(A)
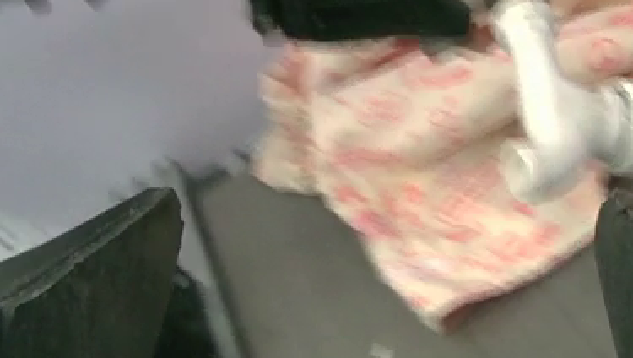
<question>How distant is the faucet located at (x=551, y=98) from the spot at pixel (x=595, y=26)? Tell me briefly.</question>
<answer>Looks like 0.381m.</answer>
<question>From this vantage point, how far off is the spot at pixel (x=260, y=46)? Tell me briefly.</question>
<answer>Estimated at 0.858m.</answer>
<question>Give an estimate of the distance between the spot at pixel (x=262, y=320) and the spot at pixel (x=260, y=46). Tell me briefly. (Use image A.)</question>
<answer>Just about 0.337m.</answer>
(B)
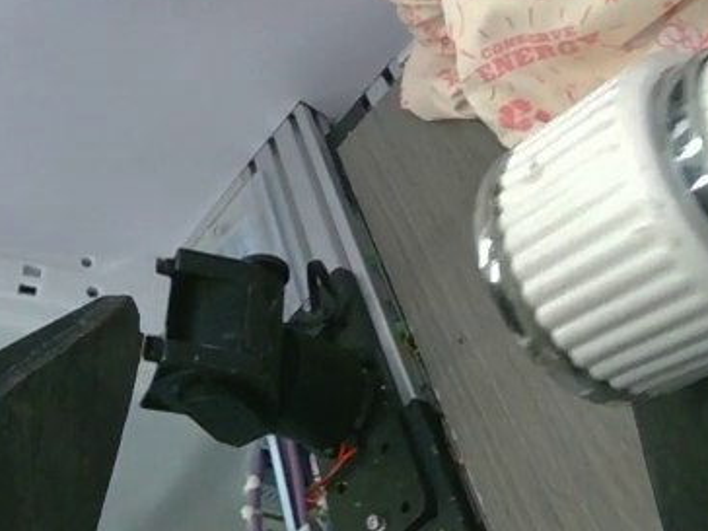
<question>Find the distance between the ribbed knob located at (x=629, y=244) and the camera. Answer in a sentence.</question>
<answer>Its depth is about 0.080m.</answer>
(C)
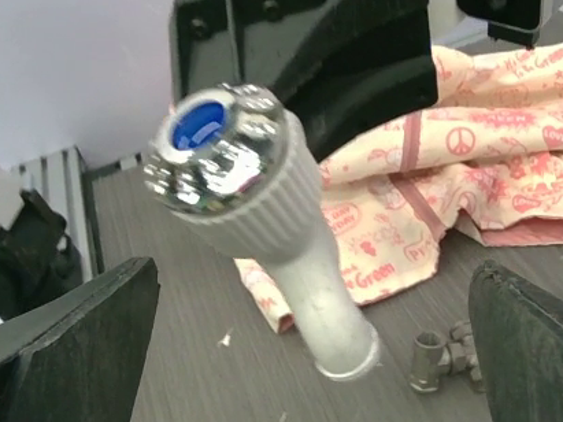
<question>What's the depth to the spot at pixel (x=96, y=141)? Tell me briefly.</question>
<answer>0.847m from the camera.</answer>
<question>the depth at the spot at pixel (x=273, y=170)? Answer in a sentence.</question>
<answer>The depth is 0.134m.</answer>
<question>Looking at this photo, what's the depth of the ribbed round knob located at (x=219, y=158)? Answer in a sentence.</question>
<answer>It's 0.133m away.</answer>
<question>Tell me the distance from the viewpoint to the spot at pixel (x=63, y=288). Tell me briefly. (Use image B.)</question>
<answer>Depth: 0.413m.</answer>
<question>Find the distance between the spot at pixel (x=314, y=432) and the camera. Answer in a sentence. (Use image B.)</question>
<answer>The spot at pixel (x=314, y=432) sits about 0.491m away.</answer>
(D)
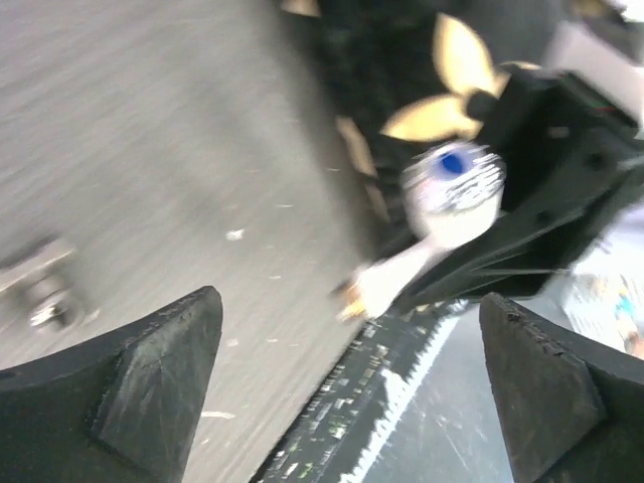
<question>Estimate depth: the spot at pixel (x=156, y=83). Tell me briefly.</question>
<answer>Around 0.397m.</answer>
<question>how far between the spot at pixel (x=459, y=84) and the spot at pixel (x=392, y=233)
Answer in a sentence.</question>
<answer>That's roughly 0.170m.</answer>
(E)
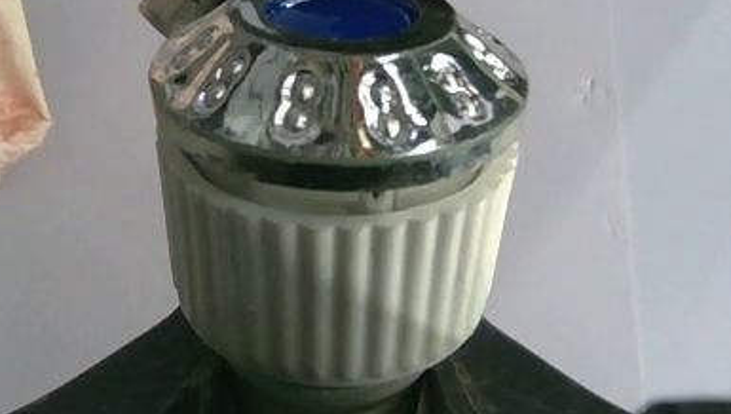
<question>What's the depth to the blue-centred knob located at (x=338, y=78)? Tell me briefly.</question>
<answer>Looks like 0.076m.</answer>
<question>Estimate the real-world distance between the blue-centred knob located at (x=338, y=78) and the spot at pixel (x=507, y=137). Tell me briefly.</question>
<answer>Somewhere around 0.018m.</answer>
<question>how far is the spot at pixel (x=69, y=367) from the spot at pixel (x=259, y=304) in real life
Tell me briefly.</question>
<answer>Approximately 0.665m.</answer>
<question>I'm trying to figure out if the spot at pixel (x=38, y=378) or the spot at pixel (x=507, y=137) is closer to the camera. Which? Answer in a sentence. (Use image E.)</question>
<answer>The spot at pixel (x=507, y=137) is closest.</answer>
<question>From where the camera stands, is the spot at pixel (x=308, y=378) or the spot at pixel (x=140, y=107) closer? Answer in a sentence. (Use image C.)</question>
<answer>The spot at pixel (x=308, y=378) is the nearer one.</answer>
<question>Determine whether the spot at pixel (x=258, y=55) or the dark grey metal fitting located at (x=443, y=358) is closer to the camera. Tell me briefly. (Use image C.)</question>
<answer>Going with the spot at pixel (x=258, y=55).</answer>
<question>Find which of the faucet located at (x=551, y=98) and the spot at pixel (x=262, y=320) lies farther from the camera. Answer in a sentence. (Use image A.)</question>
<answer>The spot at pixel (x=262, y=320) is further.</answer>
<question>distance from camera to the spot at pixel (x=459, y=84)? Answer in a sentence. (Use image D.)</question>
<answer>The spot at pixel (x=459, y=84) sits about 0.416m away.</answer>
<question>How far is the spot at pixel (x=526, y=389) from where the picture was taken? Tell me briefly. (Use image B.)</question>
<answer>Roughly 0.434m.</answer>
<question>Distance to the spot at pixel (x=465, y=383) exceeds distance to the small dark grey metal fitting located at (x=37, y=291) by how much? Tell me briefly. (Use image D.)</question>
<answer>Roughly 0.332m.</answer>
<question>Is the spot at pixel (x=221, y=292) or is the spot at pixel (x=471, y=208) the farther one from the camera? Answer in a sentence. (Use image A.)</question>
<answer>The spot at pixel (x=221, y=292) lies farther out.</answer>
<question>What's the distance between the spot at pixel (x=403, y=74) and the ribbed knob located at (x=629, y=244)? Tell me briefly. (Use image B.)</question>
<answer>Approximately 0.556m.</answer>
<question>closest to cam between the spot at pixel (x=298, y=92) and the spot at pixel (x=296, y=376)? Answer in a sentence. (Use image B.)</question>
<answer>The nearer one is the spot at pixel (x=296, y=376).</answer>
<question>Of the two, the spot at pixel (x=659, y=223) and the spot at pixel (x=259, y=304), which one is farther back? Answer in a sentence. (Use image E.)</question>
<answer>The spot at pixel (x=659, y=223) is farther.</answer>
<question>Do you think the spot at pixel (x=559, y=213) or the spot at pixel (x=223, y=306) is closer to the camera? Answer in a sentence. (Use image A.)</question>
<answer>The spot at pixel (x=559, y=213) is nearer.</answer>
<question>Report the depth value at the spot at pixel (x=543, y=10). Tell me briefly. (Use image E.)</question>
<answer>Approximately 0.758m.</answer>
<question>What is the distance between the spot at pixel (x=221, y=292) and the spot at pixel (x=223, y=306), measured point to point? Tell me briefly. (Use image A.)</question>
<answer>Roughly 0.016m in a straight line.</answer>
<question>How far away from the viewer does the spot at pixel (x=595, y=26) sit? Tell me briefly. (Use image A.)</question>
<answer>Maybe 0.597m.</answer>
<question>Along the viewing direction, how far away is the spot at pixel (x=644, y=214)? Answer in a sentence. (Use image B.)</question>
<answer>I'd estimate 0.078m.</answer>
